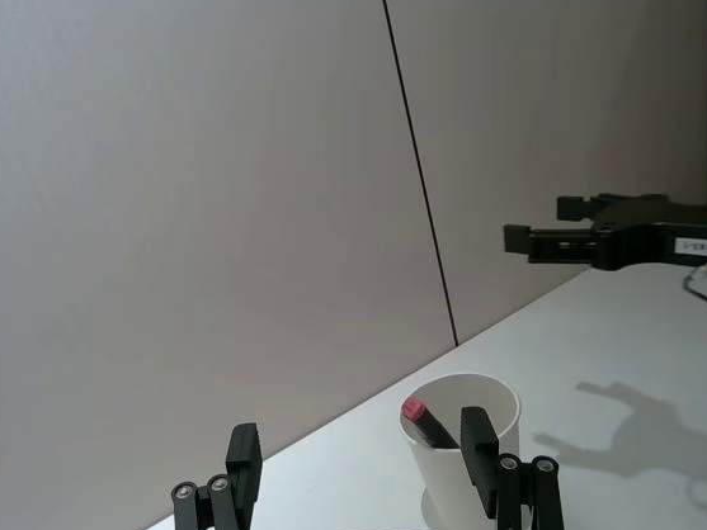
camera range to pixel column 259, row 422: 0.514 meters
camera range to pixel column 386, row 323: 0.575 meters
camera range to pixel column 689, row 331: 0.568 meters
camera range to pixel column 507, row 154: 0.615 meters
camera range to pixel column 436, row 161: 0.564 meters
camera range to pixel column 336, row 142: 0.500 meters
